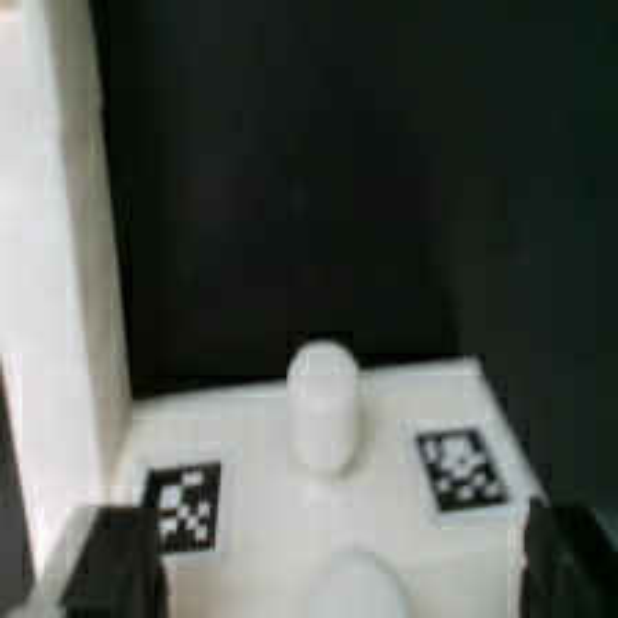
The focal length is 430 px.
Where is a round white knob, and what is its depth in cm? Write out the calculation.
Pixel: (324, 379)
Edges: (291, 406), (357, 406)
Apparent span = 357 − 291 = 66 px
Real span ≈ 1.8 cm
Distance = focal length × real span / apparent span = 430 × 1.8 / 66 = 11.7 cm
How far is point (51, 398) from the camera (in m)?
0.110
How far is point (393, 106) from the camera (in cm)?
13.2
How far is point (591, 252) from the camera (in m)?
0.149
